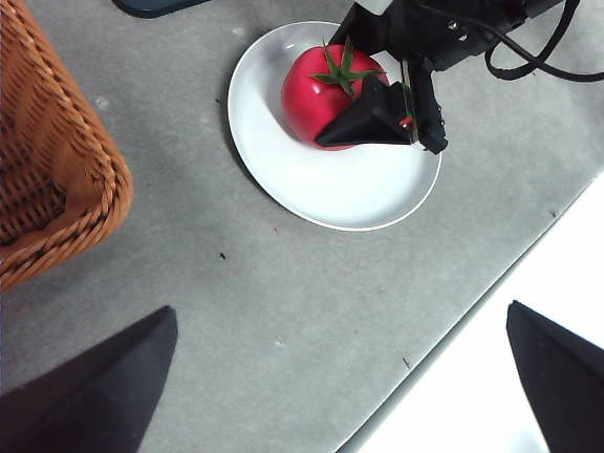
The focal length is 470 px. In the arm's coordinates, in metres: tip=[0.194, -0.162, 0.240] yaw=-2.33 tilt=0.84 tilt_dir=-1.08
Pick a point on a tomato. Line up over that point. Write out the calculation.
Tomato: at (320, 86)
Spot straight below the gripper: (235, 380)
Offset right in the picture ≈ 0.033 m
Offset up in the picture ≈ 0.191 m
Picture right, in the arm's axes = (cos(yaw), sin(yaw)) = (cos(-2.33), sin(-2.33)) = (-0.688, -0.725)
Picture up, in the arm's axes = (-sin(yaw), cos(yaw)) = (0.725, -0.688)
Move = offset right · picture right + offset up · picture up = 0.033 · (-0.688, -0.725) + 0.191 · (0.725, -0.688) = (0.116, -0.155) m
Goal = tip + move = (0.194, -0.162) + (0.116, -0.155) = (0.310, -0.317) m
Length of the move = √(0.116² + (-0.155)²) = 0.194 m
Lined up before the move (within 0.02 m)? 0.194 ≥ 0.02, so no
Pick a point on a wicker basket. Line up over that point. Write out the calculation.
Wicker basket: at (66, 186)
Spot straight below the gripper: (235, 380)
Offset right in the picture ≈ -0.115 m
Offset up in the picture ≈ 0.107 m
Picture right, in the arm's axes = (cos(yaw), sin(yaw)) = (cos(-2.33), sin(-2.33)) = (-0.688, -0.725)
Picture up, in the arm's axes = (-sin(yaw), cos(yaw)) = (0.725, -0.688)
Move = offset right · picture right + offset up · picture up = -0.115 · (-0.688, -0.725) + 0.107 · (0.725, -0.688) = (0.157, 0.010) m
Goal = tip + move = (0.194, -0.162) + (0.157, 0.010) = (0.351, -0.152) m
Length of the move = √(0.157² + 0.010²) = 0.157 m
Lined up before the move (within 0.02 m)? 0.157 ≥ 0.02, so no
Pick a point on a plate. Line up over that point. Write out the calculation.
Plate: at (362, 188)
Spot straight below the gripper: (235, 380)
Offset right in the picture ≈ 0.089 m
Offset up in the picture ≈ 0.150 m
Picture right, in the arm's axes = (cos(yaw), sin(yaw)) = (cos(-2.33), sin(-2.33)) = (-0.688, -0.725)
Picture up, in the arm's axes = (-sin(yaw), cos(yaw)) = (0.725, -0.688)
Move = offset right · picture right + offset up · picture up = 0.089 · (-0.688, -0.725) + 0.150 · (0.725, -0.688) = (0.048, -0.168) m
Goal = tip + move = (0.194, -0.162) + (0.048, -0.168) = (0.242, -0.330) m
Length of the move = √(0.048² + (-0.168)²) = 0.175 m
Lined up before the move (within 0.02 m)? 0.175 ≥ 0.02, so no
